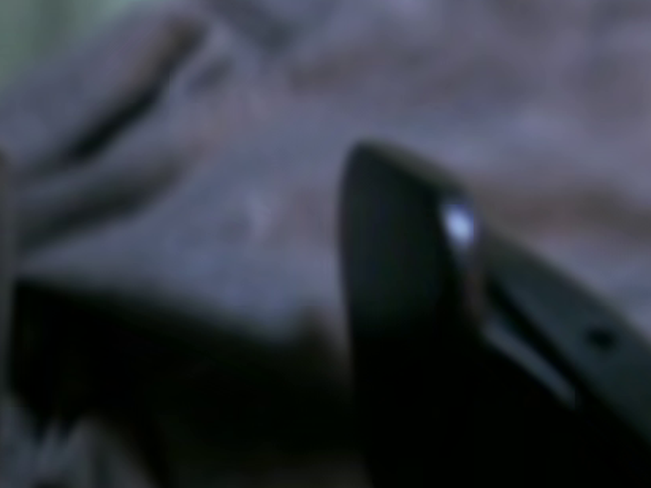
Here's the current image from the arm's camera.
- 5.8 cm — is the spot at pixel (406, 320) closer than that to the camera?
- No.
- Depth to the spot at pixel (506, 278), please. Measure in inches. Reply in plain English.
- The range from the camera to the spot at pixel (506, 278) is 3.4 in.
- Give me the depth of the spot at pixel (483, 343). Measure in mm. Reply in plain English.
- The spot at pixel (483, 343) sits 83 mm from the camera.
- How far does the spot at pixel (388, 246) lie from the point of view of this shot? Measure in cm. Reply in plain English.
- The distance between the lens and the spot at pixel (388, 246) is 9.8 cm.
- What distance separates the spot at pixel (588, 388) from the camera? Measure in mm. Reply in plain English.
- The spot at pixel (588, 388) lies at roughly 73 mm from the camera.
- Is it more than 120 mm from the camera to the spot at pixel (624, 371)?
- No.
